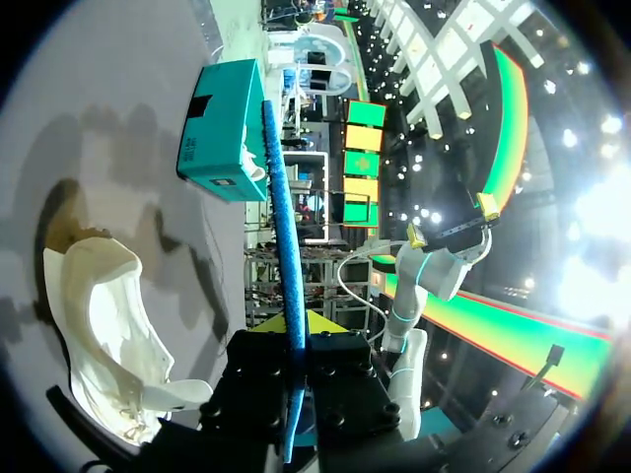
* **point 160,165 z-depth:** 0.3 m.
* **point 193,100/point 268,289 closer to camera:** Point 193,100.
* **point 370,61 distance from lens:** 5.3 m.
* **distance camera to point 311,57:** 4.1 m.
